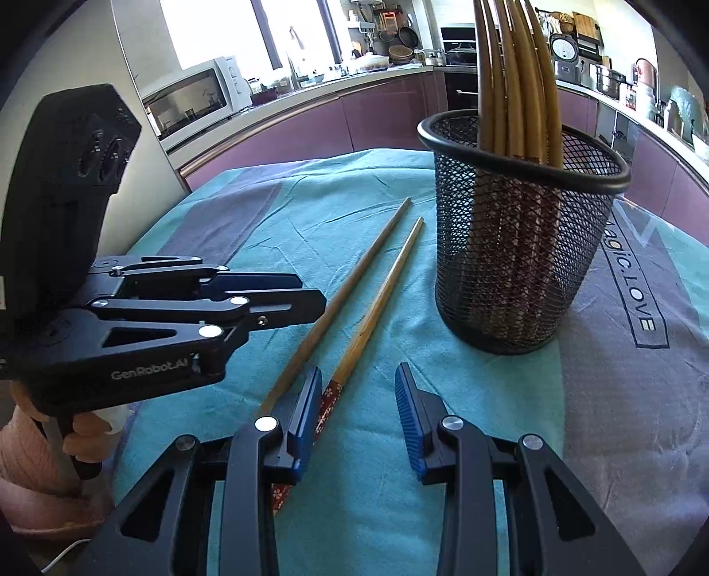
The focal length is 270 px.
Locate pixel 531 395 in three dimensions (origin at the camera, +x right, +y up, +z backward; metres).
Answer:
(0.082, -0.041, -0.103)

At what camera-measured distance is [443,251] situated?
12.0cm

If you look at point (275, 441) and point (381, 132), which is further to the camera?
point (381, 132)

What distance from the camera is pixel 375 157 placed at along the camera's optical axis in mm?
279

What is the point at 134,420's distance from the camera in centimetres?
13.3

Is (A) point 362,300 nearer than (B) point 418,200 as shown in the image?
Yes

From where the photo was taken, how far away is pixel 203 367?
3.04 inches

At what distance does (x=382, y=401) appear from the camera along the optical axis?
0.121m

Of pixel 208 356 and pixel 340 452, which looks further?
pixel 340 452

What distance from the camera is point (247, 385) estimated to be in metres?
0.140

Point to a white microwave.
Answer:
[191,97]

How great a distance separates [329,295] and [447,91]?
226.7 centimetres

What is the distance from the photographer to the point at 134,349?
59 millimetres

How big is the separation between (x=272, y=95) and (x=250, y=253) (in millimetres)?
1010

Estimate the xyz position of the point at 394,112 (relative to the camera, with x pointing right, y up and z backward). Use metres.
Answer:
(0.212, 1.079, -1.218)

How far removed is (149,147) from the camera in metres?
0.335

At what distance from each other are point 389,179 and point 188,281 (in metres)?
0.198

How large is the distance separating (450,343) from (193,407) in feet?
0.500
